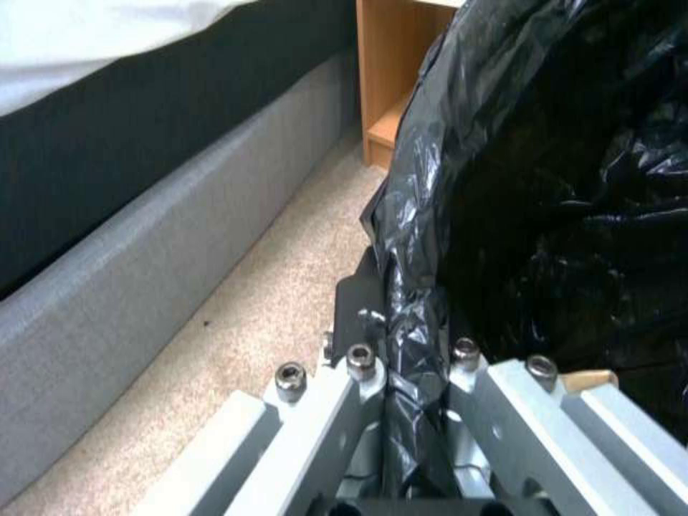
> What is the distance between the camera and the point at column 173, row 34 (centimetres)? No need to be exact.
40 centimetres
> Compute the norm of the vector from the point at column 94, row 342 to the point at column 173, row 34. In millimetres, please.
310 millimetres
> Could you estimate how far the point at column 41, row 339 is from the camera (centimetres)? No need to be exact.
40 centimetres
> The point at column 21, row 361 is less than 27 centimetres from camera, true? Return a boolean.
false
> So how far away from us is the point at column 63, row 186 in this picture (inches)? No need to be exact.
15 inches
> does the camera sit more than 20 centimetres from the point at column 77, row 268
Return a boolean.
true
